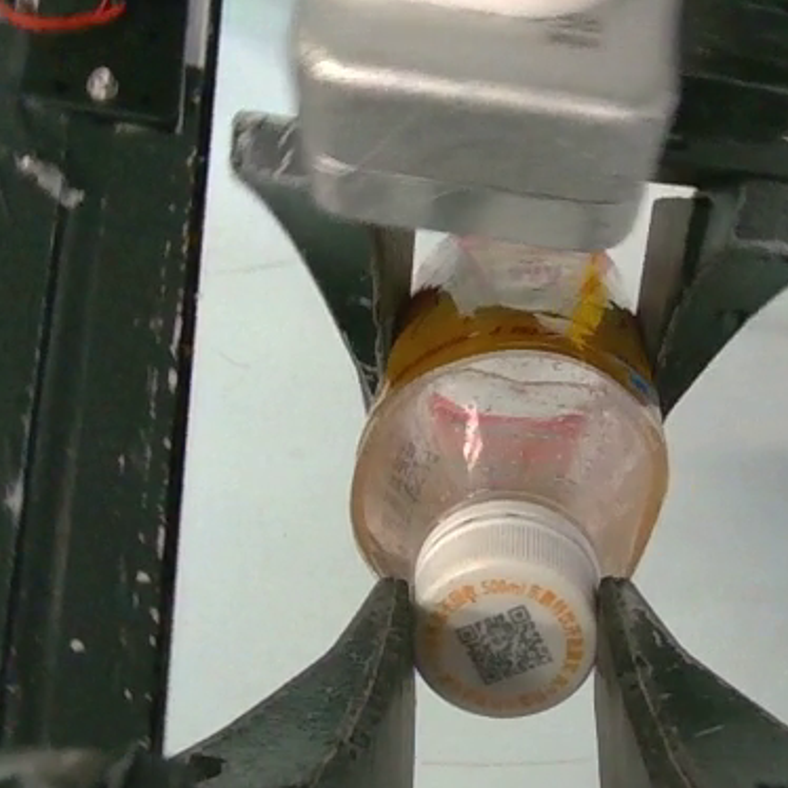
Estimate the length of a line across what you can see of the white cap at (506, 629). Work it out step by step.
Physical size ≈ 3.3 cm
Edge pixels: (506, 500), (506, 715)
Size in pixels = 715 − 500 = 215 px
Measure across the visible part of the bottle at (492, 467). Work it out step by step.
Physical size ≈ 5.8 cm
Edge pixels: (365, 425), (653, 521)
Size in pixels = √((653 − 365)² + (521 − 425)²) = 304 px
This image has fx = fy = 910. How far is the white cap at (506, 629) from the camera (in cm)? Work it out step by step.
Distance = focal length × physical size ÷ size in pixels = 910 × 3.3 ÷ 215 = 14.0 cm
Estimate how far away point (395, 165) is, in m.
0.100
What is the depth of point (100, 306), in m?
0.424
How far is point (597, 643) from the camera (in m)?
0.133
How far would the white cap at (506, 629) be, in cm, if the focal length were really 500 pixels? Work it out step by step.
Distance = focal length × physical size ÷ size in pixels = 500 × 3.3 ÷ 215 = 7.7 cm
